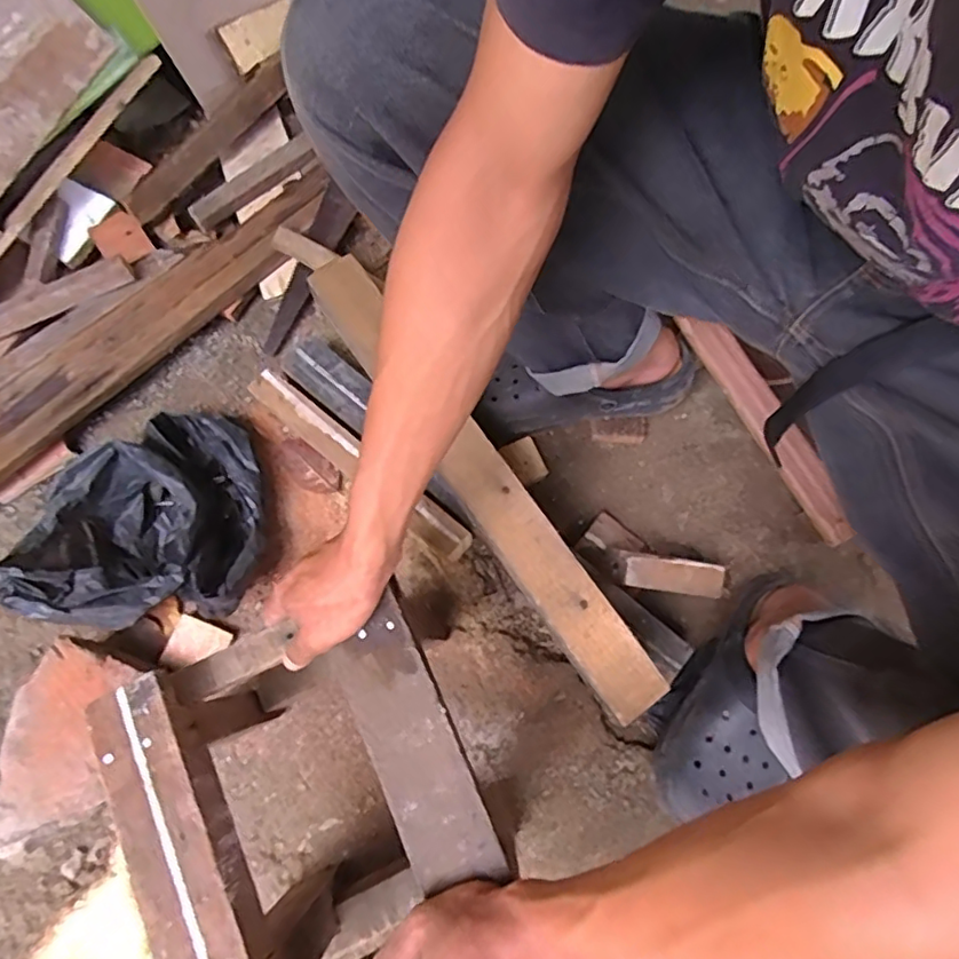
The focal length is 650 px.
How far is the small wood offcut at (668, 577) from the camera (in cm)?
69.0
